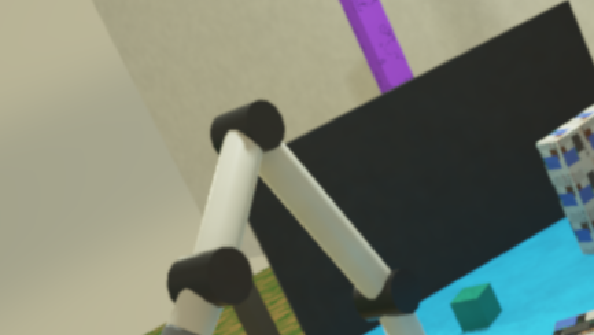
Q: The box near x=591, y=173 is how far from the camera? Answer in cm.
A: 179 cm
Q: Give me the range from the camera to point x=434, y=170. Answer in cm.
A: 200 cm
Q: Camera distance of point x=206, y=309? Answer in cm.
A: 124 cm
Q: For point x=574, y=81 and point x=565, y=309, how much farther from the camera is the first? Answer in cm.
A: 44 cm
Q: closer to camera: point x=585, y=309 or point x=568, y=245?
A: point x=585, y=309
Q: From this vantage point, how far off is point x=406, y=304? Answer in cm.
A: 157 cm
